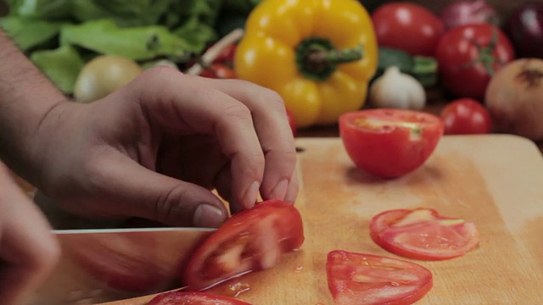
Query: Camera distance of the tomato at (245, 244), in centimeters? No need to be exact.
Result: It's 52 centimeters away.
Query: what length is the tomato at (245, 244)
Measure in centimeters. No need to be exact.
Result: It's about 6 centimeters long.
